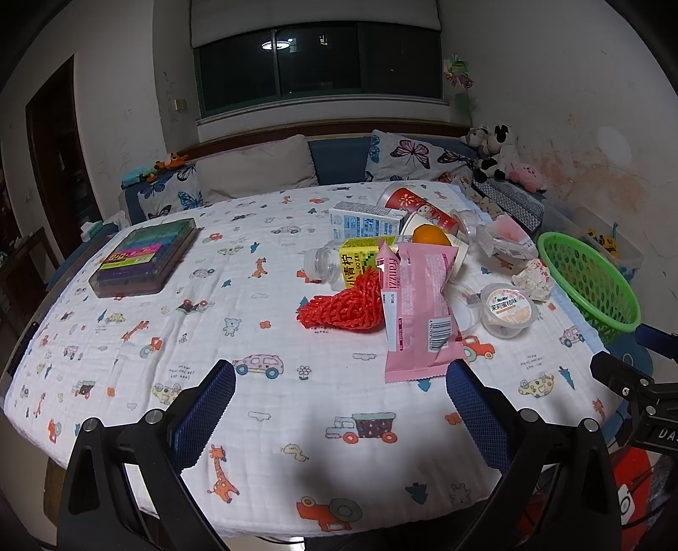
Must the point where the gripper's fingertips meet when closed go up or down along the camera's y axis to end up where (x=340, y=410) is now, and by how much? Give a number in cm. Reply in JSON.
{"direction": "down", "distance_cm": 6.8}

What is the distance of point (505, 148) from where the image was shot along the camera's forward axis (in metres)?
1.042

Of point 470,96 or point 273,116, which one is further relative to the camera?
point 273,116

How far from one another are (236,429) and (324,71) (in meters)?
2.314

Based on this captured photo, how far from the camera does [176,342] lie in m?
0.266

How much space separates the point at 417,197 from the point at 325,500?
392mm

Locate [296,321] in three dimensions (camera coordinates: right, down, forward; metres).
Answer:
(-0.047, 0.037, 0.288)

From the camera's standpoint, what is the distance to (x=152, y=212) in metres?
1.175

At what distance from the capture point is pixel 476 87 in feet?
3.966

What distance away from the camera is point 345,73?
62.35 inches

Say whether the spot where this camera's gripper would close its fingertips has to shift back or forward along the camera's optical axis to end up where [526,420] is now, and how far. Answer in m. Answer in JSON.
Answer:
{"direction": "back", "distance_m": 0.073}

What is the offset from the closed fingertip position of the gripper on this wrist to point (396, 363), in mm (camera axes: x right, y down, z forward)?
(52, 32, 91)

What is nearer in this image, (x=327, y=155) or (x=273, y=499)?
(x=273, y=499)

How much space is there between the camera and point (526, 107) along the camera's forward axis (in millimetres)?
874

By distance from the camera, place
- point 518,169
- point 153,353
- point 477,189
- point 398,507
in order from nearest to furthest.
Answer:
point 398,507 → point 153,353 → point 518,169 → point 477,189

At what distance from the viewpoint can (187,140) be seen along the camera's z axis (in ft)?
4.822

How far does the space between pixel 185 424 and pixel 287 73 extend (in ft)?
7.659

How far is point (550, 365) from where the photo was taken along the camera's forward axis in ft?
0.667

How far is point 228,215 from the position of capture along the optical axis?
0.557 meters

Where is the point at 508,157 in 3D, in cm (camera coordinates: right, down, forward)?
(90.8, -69.9, 104.7)

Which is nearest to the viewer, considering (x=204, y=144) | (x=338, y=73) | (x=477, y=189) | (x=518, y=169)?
(x=518, y=169)

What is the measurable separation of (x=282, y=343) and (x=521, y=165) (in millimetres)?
1423

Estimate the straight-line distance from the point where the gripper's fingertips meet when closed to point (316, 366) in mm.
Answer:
118

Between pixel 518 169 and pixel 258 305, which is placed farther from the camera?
pixel 518 169

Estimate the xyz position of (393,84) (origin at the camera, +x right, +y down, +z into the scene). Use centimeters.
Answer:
(46.1, -169.5, 163.8)

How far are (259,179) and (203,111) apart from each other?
4.361ft

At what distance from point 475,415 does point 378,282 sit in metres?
0.175
